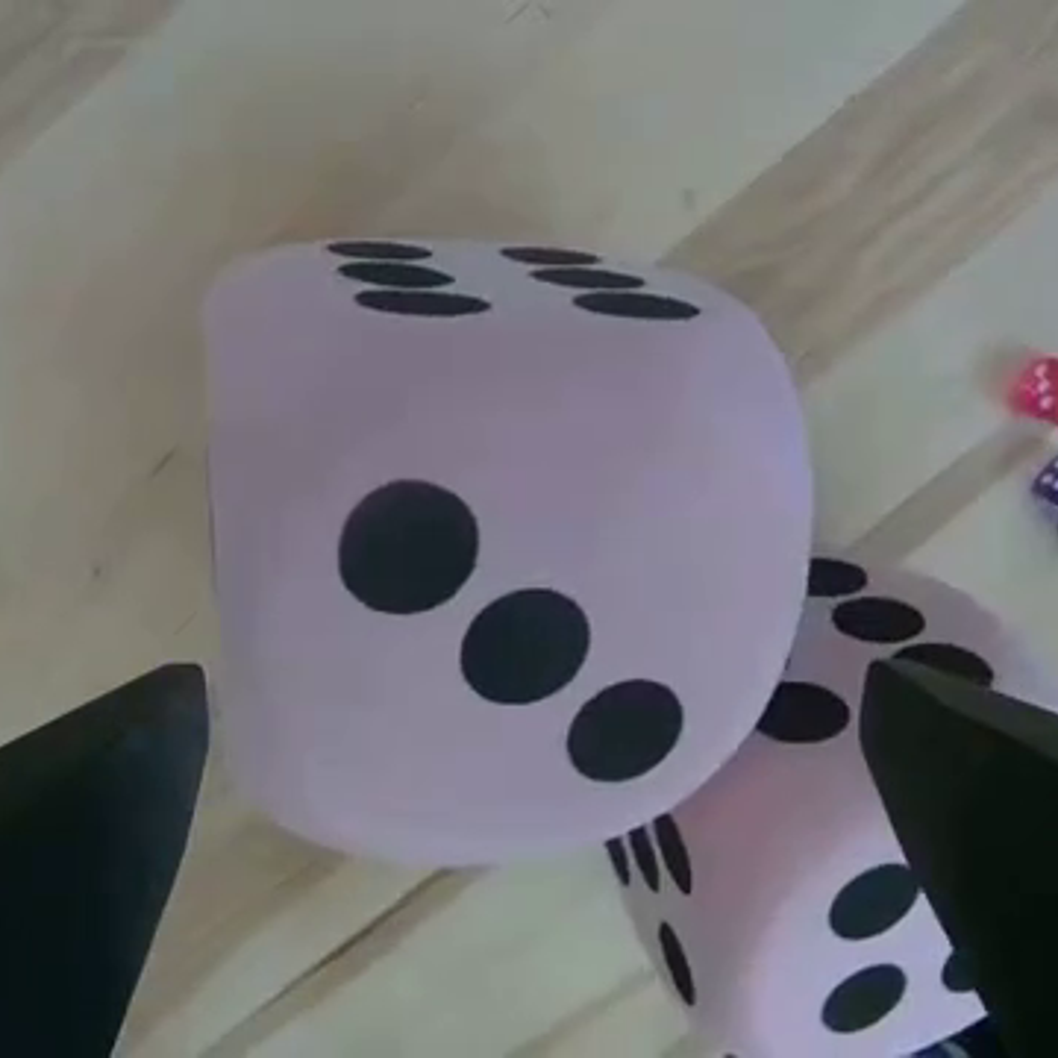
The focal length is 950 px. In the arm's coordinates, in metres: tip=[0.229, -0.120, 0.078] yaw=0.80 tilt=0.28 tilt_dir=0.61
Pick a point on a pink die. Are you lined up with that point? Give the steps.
Pink die: pixel (509, 454)
Spot straight below the gripper: (514, 651)
Offset right in the image ≈ -0.001 m
Offset up in the image ≈ 0.027 m
Image right, in the arm's axes = (cos(yaw), sin(yaw)) = (cos(0.80), sin(0.80)) = (0.697, 0.717)
Image up, in the arm's axes = (-sin(yaw), cos(yaw)) = (-0.717, 0.697)
Move = offset right * image right + offset up * image up = -0.001 * (0.697, 0.717) + 0.027 * (-0.717, 0.697) = (-0.020, 0.018) m
Goal = tip + move = (0.229, -0.120) + (-0.020, 0.018) = (0.209, -0.102) m
Length of the move = sqrt((-0.020)^2 + 0.018^2) = 0.027 m
Lined up (within 0.02 m)? 0.027 >= 0.02, so no
